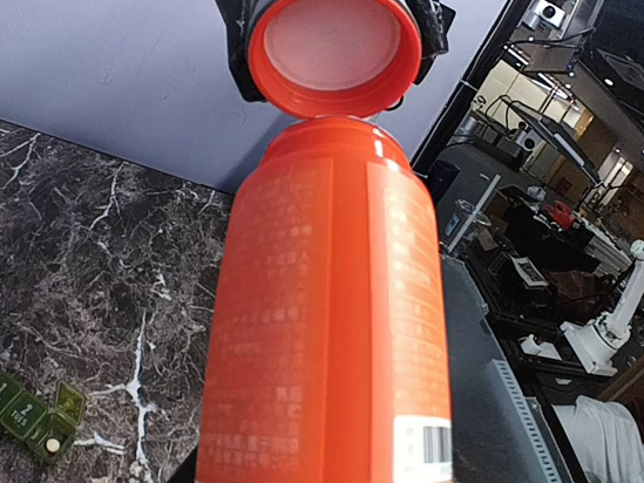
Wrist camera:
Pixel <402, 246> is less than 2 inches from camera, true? no
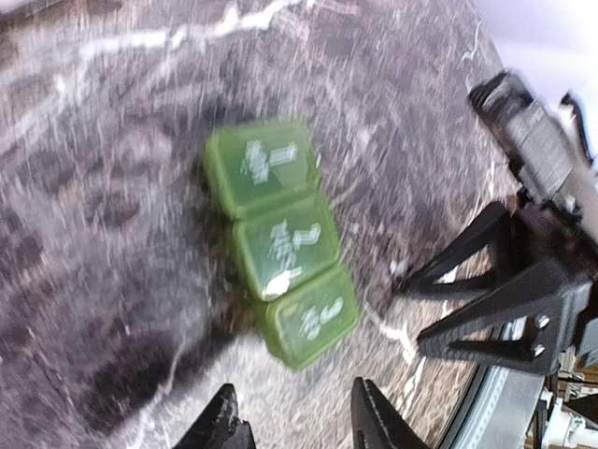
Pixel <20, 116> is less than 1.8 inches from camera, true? no
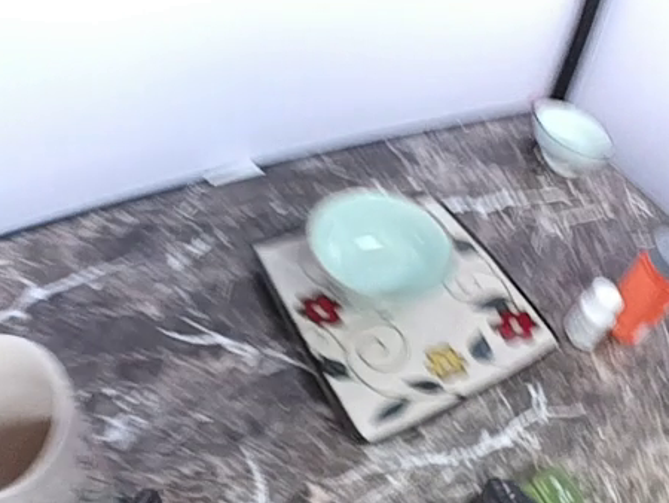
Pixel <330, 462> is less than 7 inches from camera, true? no
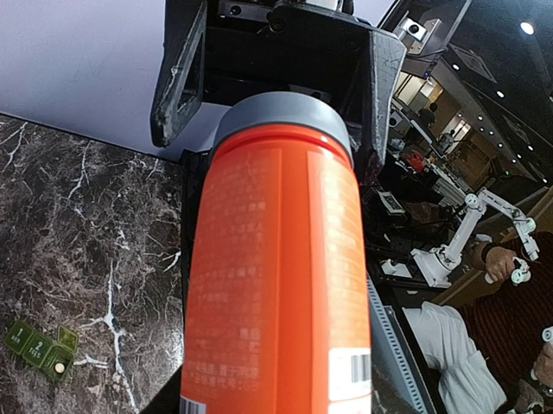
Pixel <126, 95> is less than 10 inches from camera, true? no
